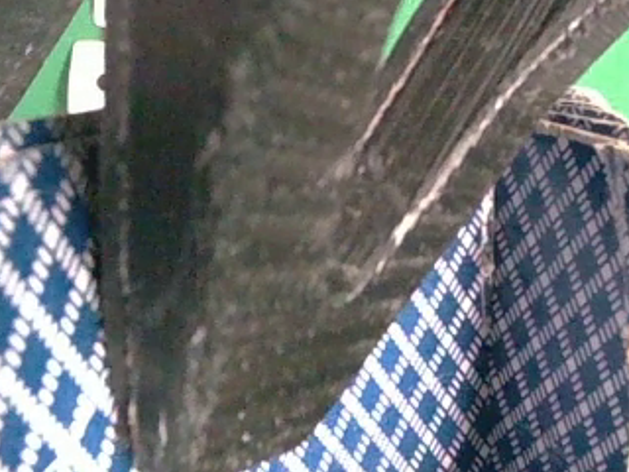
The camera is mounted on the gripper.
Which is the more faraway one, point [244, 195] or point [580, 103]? Point [580, 103] is the more distant one.
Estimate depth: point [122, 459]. It's 5.0 centimeters away.
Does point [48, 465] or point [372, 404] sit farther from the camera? Point [372, 404].
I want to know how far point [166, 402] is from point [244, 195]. ~1.5 centimeters
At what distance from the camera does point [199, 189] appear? Its depth is about 3.7 centimeters.
